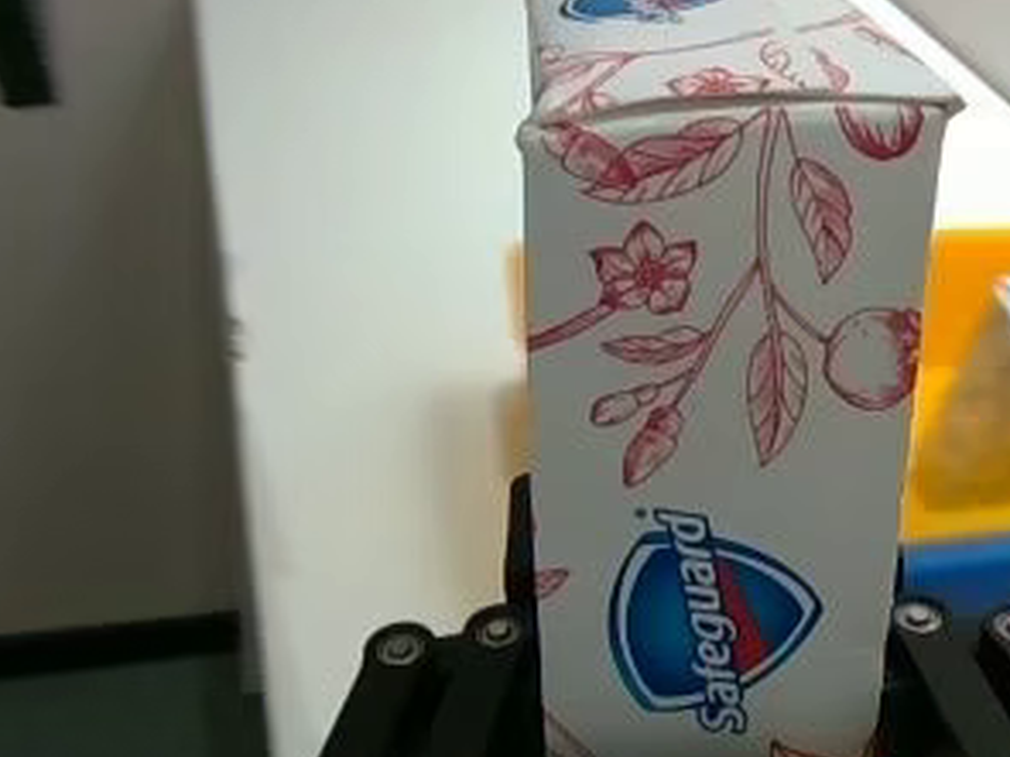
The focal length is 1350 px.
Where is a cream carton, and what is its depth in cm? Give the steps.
Pixel: (720, 405)
Edges: (525, 376), (915, 376)
Span in the image = 915 - 525 = 390 px
Actual span: about 3.8 cm
Depth = focal length * actual span / span in the image = 1350 * 3.8 / 390 = 13.2 cm
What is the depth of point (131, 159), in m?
0.950
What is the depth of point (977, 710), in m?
0.143
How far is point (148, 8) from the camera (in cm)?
88.7
